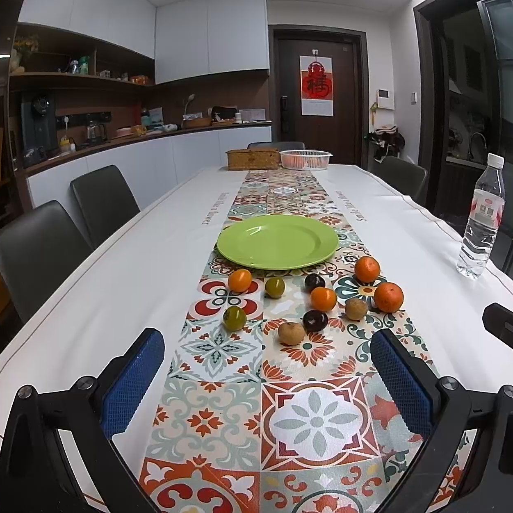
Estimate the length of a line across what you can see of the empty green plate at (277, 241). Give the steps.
Real size: about 21.7 cm
Opposite edges: (216, 244), (338, 240)
Size in the image = sqrt((338 - 216)^2 + (244 - 240)^2) = 122 px
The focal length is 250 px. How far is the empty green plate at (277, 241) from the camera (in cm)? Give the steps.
Depth = focal length * real size / size in the image = 250 * 21.7 / 122 = 44.5 cm
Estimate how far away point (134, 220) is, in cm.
64.8
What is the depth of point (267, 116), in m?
2.075
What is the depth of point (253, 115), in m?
2.053
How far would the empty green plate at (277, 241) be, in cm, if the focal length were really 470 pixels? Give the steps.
Depth = focal length * real size / size in the image = 470 * 21.7 / 122 = 83.6 cm
